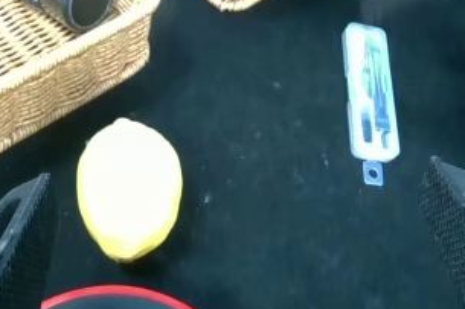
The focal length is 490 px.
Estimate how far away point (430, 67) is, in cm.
43.5
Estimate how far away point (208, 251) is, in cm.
33.1
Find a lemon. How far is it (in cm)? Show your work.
Pixel: (128, 191)
Endpoints: (129, 121), (129, 261)
Apparent span = 261 − 121 = 140 px
True span ≈ 8.4 cm
Distance from the camera = focal length × true span / apparent span = 490 × 8.4 / 140 = 29.4 cm
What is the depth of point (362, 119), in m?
0.394
